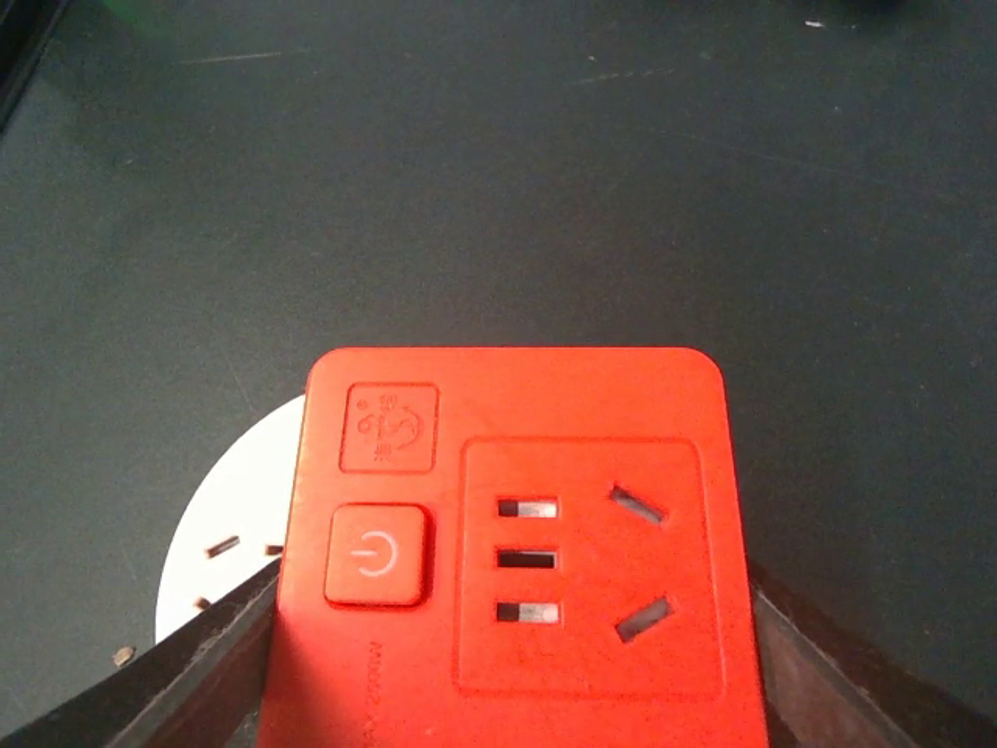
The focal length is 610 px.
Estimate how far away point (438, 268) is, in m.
0.20
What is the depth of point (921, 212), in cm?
19.4
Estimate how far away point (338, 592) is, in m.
0.07
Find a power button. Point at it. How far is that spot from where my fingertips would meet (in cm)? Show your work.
Where the fingertips would meet: pixel (509, 588), depth ≈ 9.6 cm
Power button: pixel (379, 538), depth ≈ 7.6 cm
Ahead = object depth − fingertip depth = 7.6 − 9.6 = -2.0 cm
Right of the fingertips ≈ -1.7 cm
Down from the fingertips ≈ -1.3 cm
Total distance = √(ahead² + right² + down²) = √((-2.0)² + (-1.7)² + (-1.3)²) = 2.9 cm
